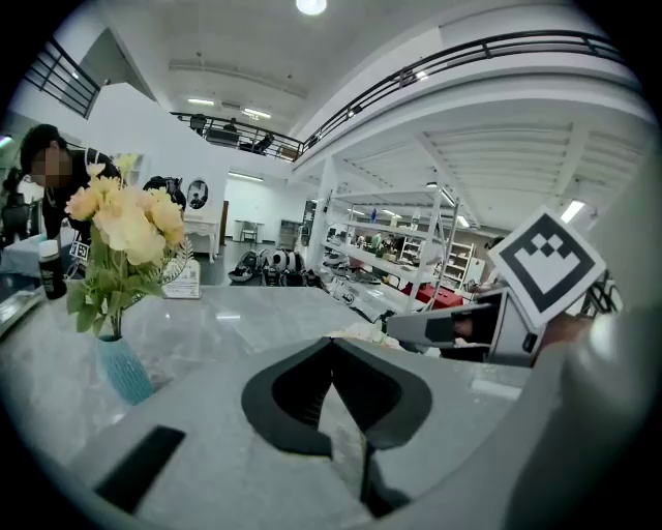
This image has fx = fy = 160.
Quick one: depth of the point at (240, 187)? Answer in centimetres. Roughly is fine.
458 centimetres
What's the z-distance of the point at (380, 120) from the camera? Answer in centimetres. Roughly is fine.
159 centimetres
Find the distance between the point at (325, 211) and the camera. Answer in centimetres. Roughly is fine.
281 centimetres
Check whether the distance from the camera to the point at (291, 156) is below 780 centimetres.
yes
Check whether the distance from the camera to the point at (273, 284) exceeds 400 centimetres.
no
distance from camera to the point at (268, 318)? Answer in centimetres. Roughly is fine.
41 centimetres
